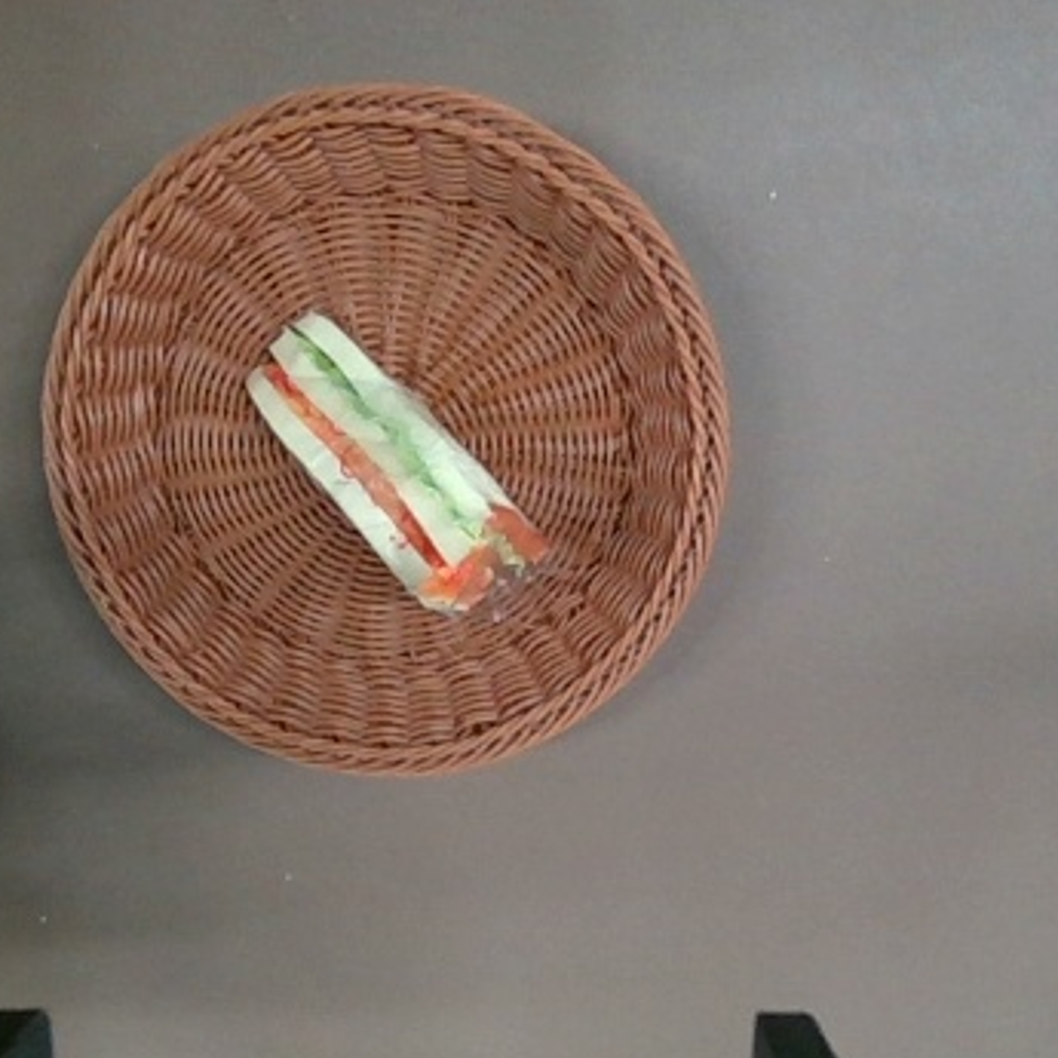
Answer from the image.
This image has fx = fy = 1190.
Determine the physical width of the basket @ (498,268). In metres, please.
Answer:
0.290 metres.
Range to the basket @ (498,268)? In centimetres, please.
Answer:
52.3 centimetres.
